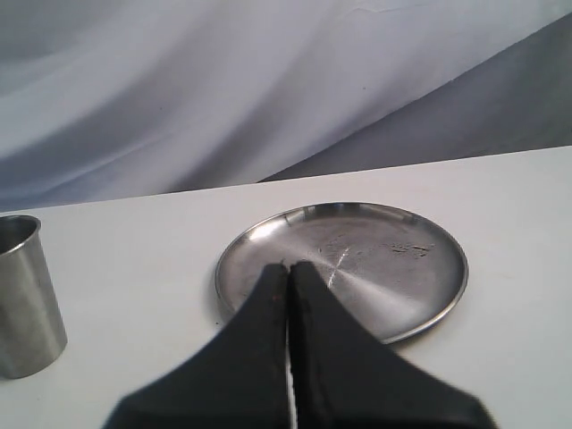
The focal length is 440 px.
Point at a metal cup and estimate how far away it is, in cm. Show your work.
Position in the image: (27, 296)
Edges: (33, 217), (33, 374)
Size in the image = 374 - 217 = 157 px
True size ≈ 13.1 cm
Depth = focal length × true size / size in the image = 440 × 13.1 / 157 = 36.7 cm
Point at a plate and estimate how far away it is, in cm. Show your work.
Position in the image: (393, 259)
Edges: (223, 253), (466, 284)
Size in the image = √((466 - 223)² + (284 - 253)²) = 245 px
True size ≈ 23.9 cm
Depth = focal length × true size / size in the image = 440 × 23.9 / 245 = 42.9 cm
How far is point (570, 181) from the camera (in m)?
0.557
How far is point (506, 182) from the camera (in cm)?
57.6
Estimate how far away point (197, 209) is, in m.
0.629
